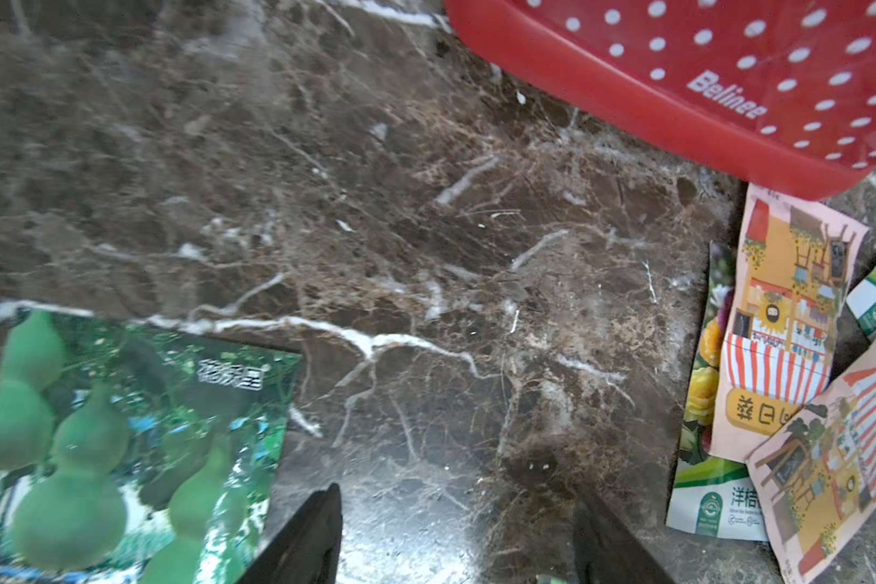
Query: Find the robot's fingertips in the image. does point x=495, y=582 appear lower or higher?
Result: Lower
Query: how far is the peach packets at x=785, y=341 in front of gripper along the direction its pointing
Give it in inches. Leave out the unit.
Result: 5.6
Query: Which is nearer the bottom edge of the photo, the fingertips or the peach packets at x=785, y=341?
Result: The fingertips
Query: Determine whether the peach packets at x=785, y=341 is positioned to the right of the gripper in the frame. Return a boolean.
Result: True
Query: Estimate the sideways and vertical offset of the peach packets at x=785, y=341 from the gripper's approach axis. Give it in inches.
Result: 8.7 right / 1.6 down
